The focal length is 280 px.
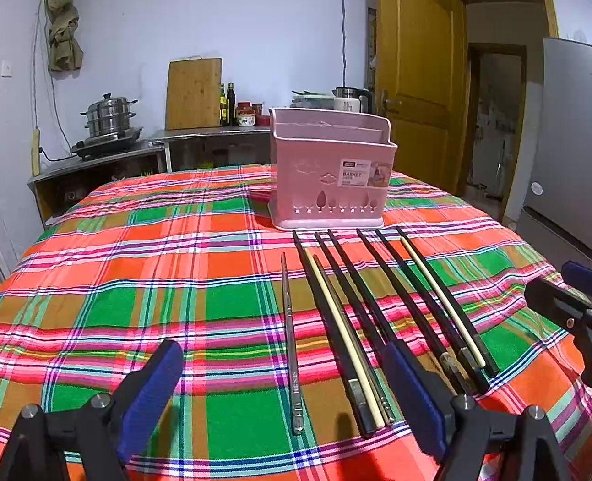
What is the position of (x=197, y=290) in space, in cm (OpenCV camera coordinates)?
(-8.3, 4.1, 22.4)

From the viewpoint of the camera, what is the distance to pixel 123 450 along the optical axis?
1.87 inches

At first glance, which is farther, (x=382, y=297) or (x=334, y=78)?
(x=334, y=78)

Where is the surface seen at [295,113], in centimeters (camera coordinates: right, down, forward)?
(0.1, -17.0, 35.2)

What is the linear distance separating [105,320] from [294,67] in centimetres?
177.7

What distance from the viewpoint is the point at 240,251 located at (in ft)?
0.917

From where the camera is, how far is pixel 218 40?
1.309 meters

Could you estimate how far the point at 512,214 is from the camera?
7.706 feet

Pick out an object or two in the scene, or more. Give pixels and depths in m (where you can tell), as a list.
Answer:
- pink utensil basket (330, 169): 0.307 m
- single metal chopstick (290, 339): 0.180 m
- counter (111, 160): 0.995 m
- grey fridge (583, 147)

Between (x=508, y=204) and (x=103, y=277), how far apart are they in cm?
330.3

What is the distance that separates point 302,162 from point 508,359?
27.2 cm

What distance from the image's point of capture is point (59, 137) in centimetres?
110.1

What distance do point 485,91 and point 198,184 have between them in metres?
3.807

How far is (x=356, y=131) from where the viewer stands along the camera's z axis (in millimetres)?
332

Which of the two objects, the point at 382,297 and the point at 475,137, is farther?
the point at 475,137

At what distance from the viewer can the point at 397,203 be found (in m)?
0.427

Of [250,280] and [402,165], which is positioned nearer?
[250,280]

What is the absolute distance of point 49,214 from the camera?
1.018 m
